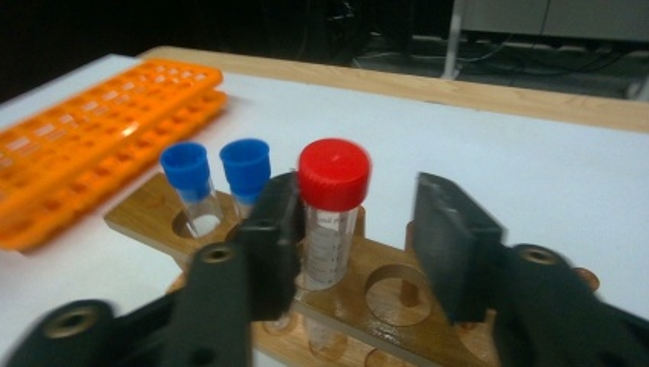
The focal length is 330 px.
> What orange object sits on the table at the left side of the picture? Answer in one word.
Rack
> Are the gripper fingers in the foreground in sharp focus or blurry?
The gripper fingers in the foreground are blurry.
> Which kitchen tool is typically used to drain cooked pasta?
A colander
> How far is point (505, 156) located from the wooden tube stand at (152, 210) (metres)?
0.268 m
> Are the camera and the red-capped stand tube at (329, 210) separated by more than 0.03 m? Yes or no?
yes
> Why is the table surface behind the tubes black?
The table surface is not black; it is white with a light wooden edge.
> Find the depth of point (505, 156). Report lengths in metres.
0.280 m
